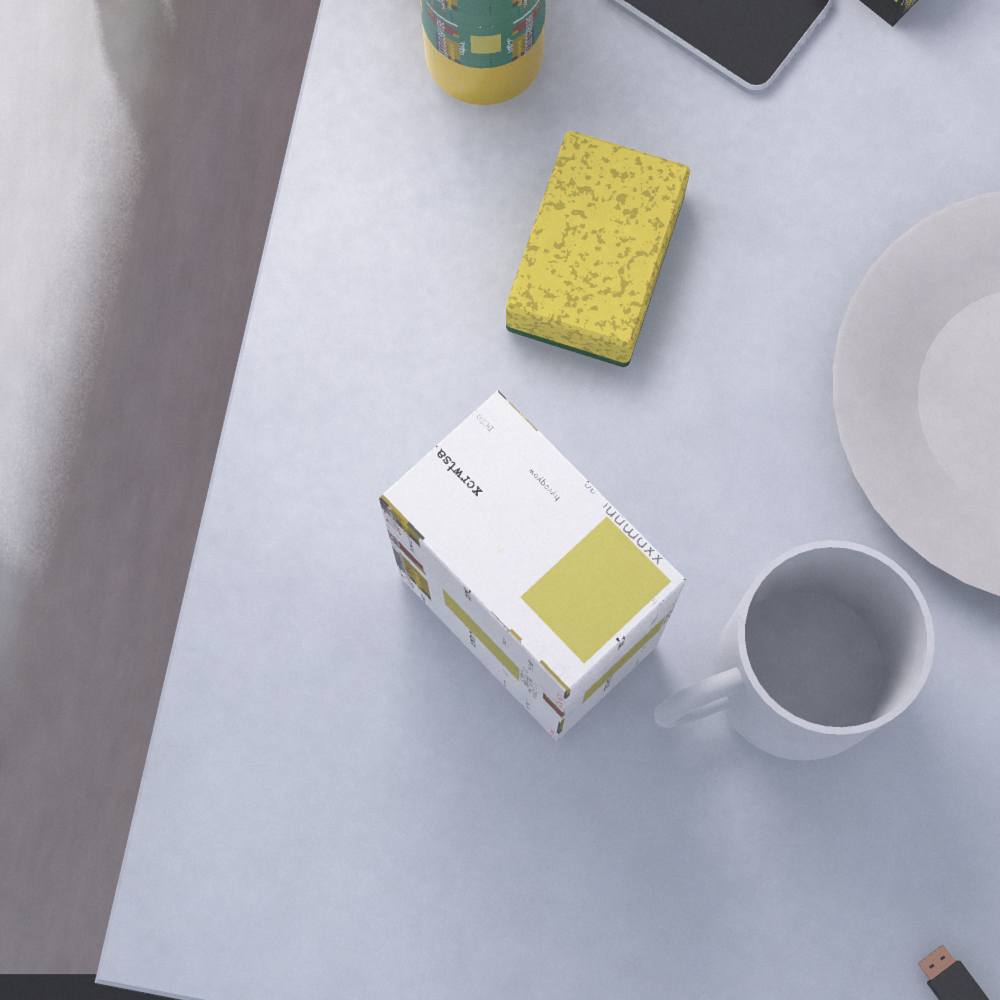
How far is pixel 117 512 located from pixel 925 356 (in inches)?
17.40

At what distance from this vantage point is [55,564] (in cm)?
94.3

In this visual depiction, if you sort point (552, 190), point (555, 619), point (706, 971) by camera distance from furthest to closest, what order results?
point (552, 190)
point (706, 971)
point (555, 619)

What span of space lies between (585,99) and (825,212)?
13.2 cm

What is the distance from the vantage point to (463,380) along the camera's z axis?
91.9 centimetres

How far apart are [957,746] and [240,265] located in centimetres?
60.2

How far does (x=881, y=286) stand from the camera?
2.981ft

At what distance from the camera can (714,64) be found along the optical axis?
0.951 m

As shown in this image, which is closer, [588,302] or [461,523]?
[461,523]

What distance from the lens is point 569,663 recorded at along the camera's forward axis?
729mm

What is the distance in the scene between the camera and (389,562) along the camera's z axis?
898mm

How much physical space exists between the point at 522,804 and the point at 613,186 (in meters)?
0.294

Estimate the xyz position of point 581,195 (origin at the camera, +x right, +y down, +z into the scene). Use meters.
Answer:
(0.039, -0.145, 0.907)

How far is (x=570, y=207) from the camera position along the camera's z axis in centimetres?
90.5

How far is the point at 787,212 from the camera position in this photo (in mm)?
939

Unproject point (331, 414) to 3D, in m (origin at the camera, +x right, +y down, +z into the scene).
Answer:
(-0.081, -0.041, 0.915)

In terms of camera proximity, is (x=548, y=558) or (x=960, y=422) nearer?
(x=548, y=558)
